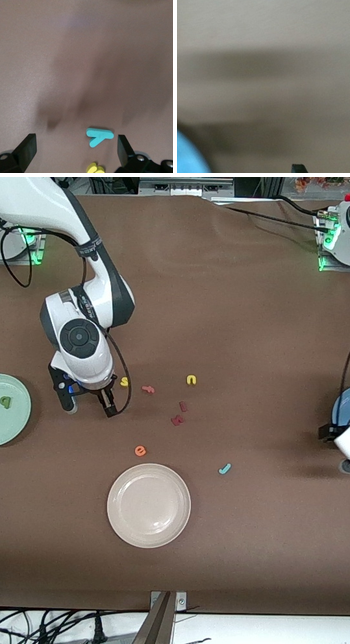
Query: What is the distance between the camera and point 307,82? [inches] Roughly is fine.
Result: 10
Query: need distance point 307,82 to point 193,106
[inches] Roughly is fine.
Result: 5
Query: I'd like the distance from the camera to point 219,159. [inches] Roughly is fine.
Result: 10
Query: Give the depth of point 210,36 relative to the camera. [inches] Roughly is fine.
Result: 9
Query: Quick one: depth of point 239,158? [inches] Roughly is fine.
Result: 10
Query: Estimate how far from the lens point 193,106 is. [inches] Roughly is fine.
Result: 10
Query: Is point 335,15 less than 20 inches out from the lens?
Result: yes
